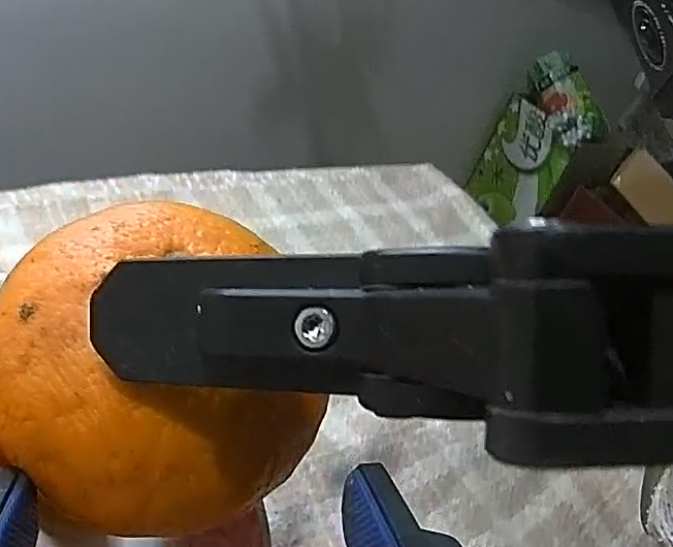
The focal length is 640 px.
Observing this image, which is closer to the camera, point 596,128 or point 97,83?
point 97,83

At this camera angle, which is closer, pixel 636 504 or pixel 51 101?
pixel 636 504

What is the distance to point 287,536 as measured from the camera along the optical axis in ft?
0.638

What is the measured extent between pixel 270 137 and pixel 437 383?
567 mm

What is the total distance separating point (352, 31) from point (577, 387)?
58.1 centimetres

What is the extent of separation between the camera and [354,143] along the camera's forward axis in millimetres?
689

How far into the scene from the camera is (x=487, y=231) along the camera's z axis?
40.9 centimetres

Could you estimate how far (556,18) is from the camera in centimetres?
75.1

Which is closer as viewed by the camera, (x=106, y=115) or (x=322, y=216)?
(x=322, y=216)

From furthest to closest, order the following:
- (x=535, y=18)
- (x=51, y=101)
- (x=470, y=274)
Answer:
1. (x=535, y=18)
2. (x=51, y=101)
3. (x=470, y=274)

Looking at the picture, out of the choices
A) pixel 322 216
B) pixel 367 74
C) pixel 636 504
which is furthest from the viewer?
pixel 367 74

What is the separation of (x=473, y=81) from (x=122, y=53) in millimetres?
443

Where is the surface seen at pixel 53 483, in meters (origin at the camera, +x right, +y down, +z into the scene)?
(-0.048, 0.037, 0.097)

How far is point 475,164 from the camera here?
857mm

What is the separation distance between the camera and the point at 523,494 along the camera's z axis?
248mm

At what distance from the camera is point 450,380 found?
0.200 feet

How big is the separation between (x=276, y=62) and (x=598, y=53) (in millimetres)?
578

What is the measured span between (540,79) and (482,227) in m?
0.456

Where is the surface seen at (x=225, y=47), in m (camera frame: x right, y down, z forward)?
(-0.087, -0.191, 0.506)

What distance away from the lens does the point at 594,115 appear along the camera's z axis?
2.448 feet

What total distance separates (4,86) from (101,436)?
0.405m

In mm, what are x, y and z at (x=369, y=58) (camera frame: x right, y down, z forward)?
(39, -214, 612)

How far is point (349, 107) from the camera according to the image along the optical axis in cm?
64.5
